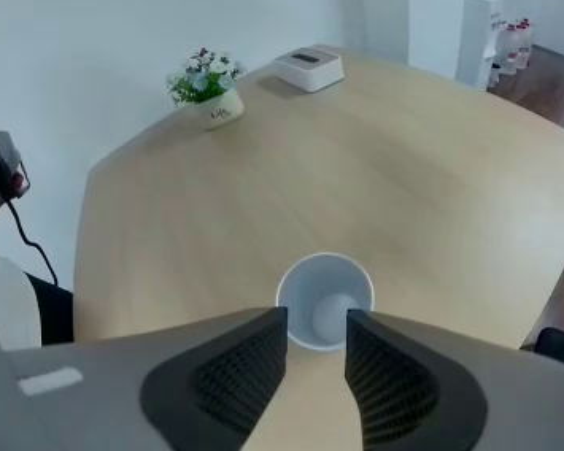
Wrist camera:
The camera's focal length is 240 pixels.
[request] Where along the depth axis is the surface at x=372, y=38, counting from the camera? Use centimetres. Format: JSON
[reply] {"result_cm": 88.2}
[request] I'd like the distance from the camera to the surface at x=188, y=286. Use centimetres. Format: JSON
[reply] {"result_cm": 35.6}
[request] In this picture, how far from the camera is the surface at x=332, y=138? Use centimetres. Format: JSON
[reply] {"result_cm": 44.0}
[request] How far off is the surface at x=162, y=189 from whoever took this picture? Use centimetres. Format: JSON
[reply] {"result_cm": 51.9}
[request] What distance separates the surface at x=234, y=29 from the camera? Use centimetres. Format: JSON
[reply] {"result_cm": 68.4}
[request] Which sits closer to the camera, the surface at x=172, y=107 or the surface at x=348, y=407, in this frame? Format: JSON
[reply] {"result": "surface at x=348, y=407"}
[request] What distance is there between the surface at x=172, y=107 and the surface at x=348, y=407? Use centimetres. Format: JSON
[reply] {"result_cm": 94.9}
